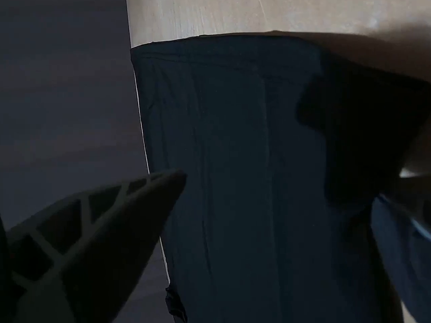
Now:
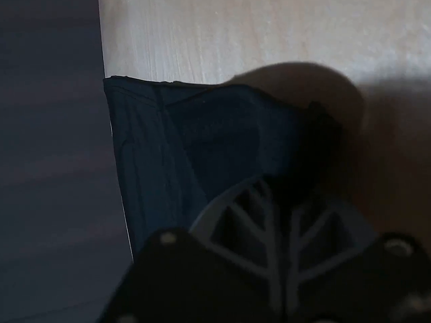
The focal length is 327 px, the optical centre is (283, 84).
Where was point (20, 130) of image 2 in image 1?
[49, 108]
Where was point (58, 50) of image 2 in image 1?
[84, 31]
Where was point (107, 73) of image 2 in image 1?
[133, 43]
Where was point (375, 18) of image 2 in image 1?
out of view
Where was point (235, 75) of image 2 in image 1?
[252, 11]
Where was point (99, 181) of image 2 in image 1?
[125, 157]
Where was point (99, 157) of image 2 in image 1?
[125, 134]
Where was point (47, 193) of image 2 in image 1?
[75, 169]
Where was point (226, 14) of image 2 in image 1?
out of view
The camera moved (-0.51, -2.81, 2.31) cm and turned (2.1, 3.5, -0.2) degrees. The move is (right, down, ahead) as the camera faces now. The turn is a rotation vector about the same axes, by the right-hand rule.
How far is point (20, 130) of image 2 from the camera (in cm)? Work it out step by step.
Match in image 1: (49, 108)
Lens distortion: too large to triangulate
Estimated depth ≈ 84.4 cm
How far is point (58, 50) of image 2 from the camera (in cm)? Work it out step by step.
Match in image 1: (84, 31)
Lens distortion: too large to triangulate
Estimated depth ≈ 87.6 cm
